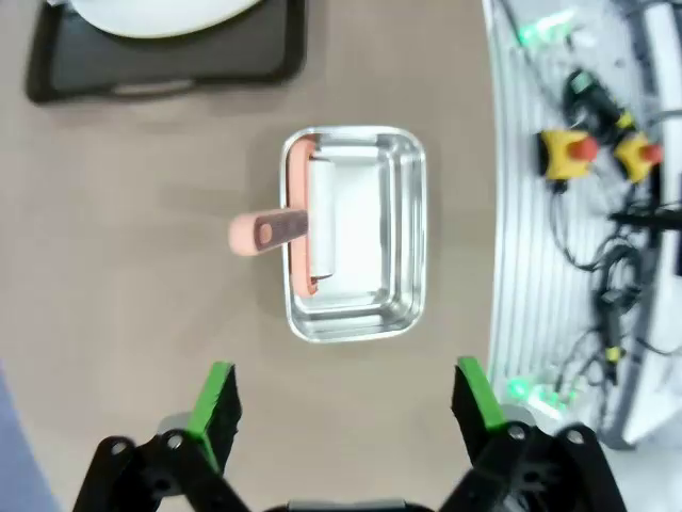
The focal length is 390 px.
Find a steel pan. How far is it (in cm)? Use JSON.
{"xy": [354, 236], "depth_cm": 38.5}
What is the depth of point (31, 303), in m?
0.32
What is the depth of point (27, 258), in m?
0.31
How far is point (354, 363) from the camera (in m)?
0.41
